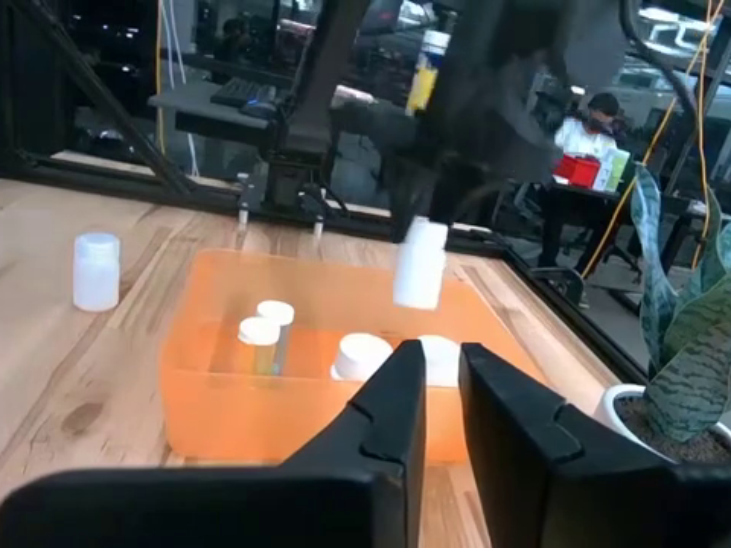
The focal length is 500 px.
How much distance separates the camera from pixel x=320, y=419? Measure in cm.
Approximately 30.3 cm.

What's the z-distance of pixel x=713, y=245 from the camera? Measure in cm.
Maybe 27.4 cm.

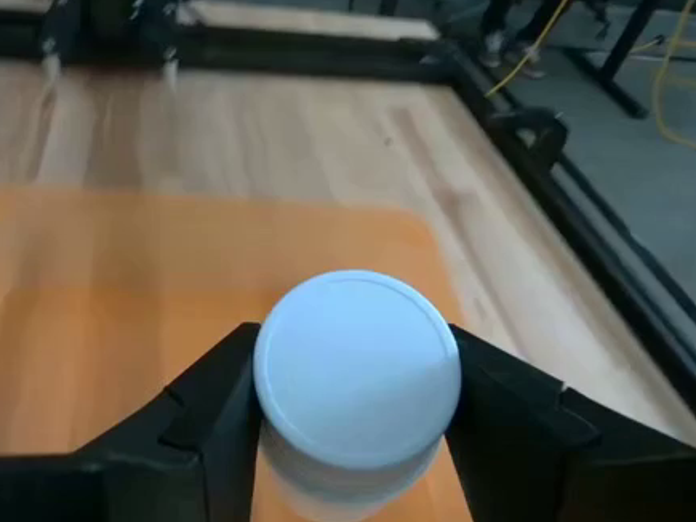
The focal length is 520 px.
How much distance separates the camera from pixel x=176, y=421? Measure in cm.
Approximately 6.4 cm.

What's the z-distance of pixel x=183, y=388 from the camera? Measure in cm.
Maybe 7.4 cm.

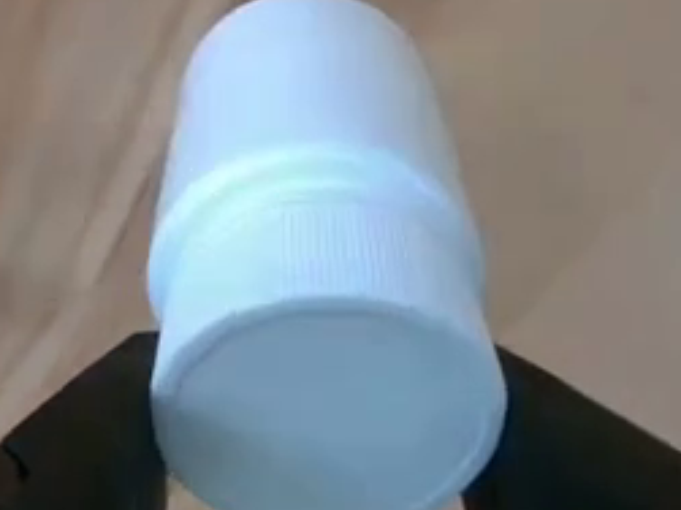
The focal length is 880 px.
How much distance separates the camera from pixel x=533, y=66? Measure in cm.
Approximately 17.1 cm.

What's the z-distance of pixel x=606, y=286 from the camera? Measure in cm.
Maybe 19.9 cm.

